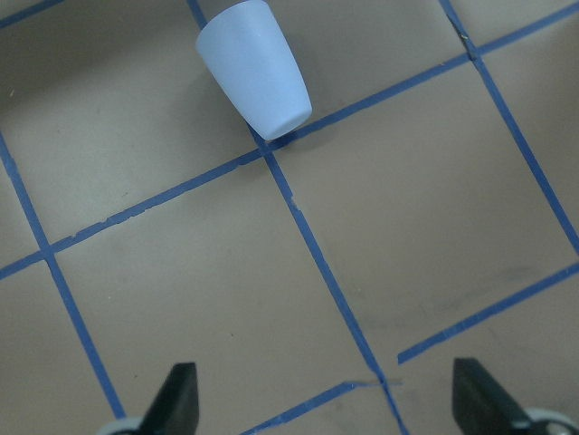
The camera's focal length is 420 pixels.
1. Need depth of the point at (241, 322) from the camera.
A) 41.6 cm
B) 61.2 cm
A
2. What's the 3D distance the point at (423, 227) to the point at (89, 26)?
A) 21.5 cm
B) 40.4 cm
B
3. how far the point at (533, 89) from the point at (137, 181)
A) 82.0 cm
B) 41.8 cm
B
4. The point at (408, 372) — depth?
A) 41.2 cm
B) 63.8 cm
A
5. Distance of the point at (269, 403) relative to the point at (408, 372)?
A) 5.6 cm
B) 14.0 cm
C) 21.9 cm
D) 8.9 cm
B
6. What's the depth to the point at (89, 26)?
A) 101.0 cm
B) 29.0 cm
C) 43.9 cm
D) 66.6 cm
C
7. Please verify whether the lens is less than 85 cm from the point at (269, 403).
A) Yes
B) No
A
